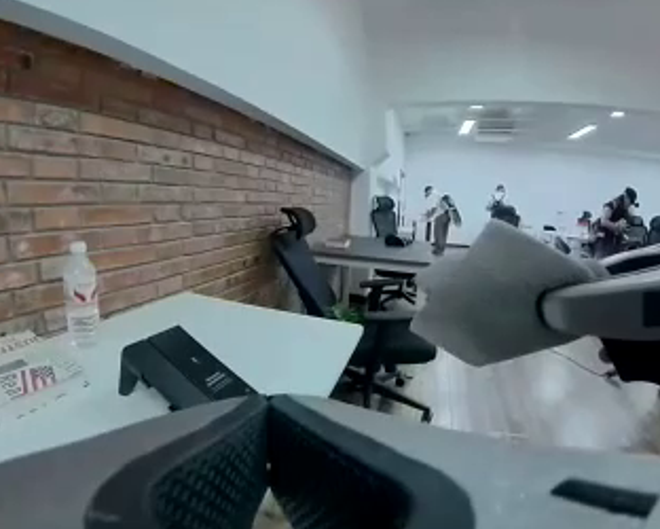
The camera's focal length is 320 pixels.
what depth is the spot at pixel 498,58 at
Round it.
273 cm.
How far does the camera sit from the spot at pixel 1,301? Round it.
44 cm.
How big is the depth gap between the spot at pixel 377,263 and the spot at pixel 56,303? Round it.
145 cm.
